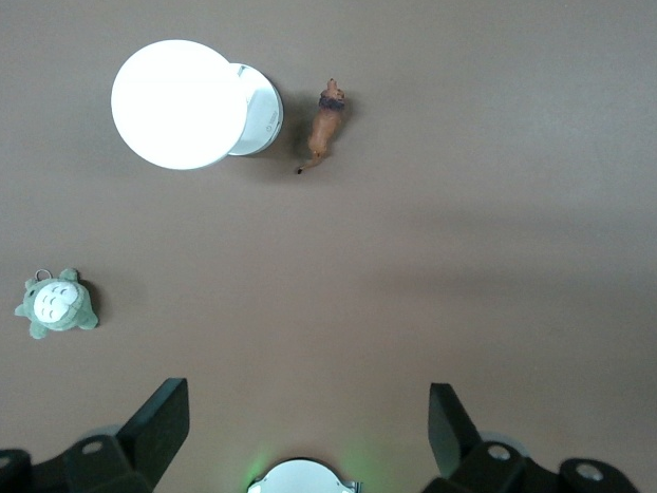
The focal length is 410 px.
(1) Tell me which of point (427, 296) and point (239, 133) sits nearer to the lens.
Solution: Going with point (239, 133).
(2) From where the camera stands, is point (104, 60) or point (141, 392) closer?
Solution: Closer: point (104, 60)
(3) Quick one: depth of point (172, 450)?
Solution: Maybe 13.8cm.
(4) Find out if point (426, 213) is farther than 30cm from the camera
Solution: Yes.
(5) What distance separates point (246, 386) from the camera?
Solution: 67.2cm or so.
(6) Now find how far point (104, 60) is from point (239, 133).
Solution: Approximately 33.7cm.
